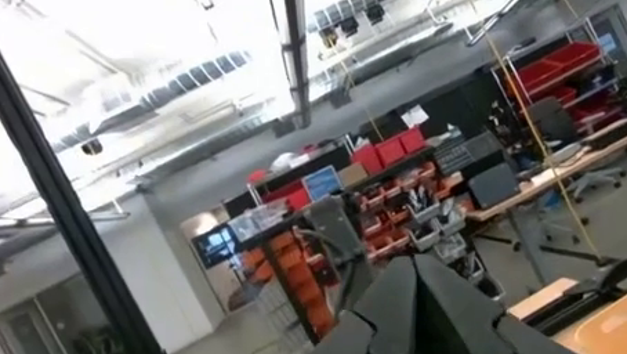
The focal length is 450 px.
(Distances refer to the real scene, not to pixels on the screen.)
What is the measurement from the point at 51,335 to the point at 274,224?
135.74 inches

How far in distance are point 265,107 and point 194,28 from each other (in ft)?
3.535

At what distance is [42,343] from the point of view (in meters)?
4.840

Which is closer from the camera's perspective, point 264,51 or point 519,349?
point 519,349

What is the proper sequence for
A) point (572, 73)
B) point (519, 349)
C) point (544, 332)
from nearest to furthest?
point (519, 349) → point (544, 332) → point (572, 73)

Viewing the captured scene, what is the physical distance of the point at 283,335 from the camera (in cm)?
288.2

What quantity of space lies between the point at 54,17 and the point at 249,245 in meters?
1.972

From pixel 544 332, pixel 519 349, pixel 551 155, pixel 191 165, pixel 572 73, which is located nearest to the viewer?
pixel 519 349

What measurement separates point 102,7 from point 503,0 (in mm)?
3593

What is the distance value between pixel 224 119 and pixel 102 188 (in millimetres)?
1420

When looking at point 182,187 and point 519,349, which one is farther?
point 182,187

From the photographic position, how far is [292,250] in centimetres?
281.3

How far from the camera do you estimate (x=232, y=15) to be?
3.948 m

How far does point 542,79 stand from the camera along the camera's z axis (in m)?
4.186

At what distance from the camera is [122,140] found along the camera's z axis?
14.779ft

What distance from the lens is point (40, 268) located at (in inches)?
192.42

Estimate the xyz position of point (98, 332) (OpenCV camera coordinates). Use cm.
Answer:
(-221.3, 162.4, 485.5)

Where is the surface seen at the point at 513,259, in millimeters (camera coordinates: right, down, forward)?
(1676, 690, 3557)

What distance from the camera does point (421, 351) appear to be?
87 mm

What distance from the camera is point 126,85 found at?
12.950 ft

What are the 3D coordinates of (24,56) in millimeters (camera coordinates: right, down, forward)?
(-1948, -815, 3316)

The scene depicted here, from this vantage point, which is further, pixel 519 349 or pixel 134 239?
pixel 134 239

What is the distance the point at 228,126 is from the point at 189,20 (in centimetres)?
117.5
